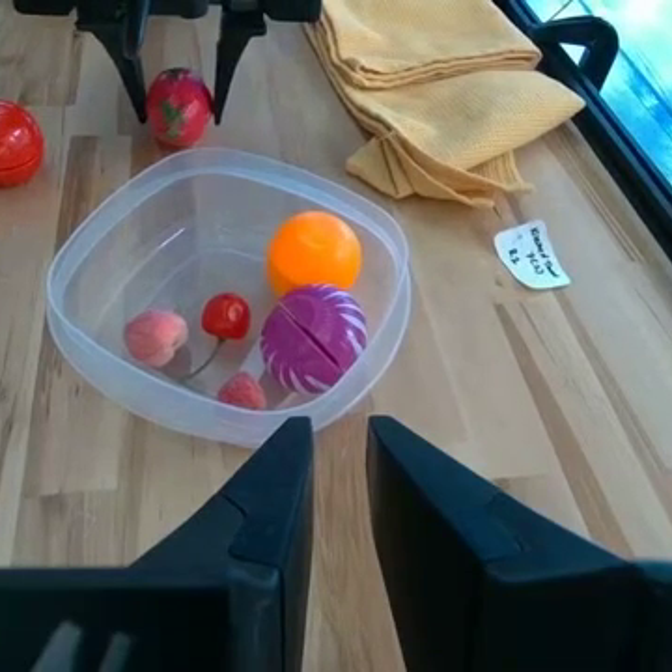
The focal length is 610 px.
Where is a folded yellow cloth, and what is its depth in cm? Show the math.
Pixel: (439, 84)
Endpoints: (342, 103), (583, 103)
Span in pixels = 583 − 342 = 241 px
Physical span ≈ 20.0 cm
Depth = focal length × physical span / span in pixels = 610 × 20.0 / 241 = 50.6 cm
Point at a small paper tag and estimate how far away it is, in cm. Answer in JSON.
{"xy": [531, 252], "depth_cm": 41.1}
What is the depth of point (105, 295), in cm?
35.9
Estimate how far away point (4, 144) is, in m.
0.387
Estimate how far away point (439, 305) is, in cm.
37.7
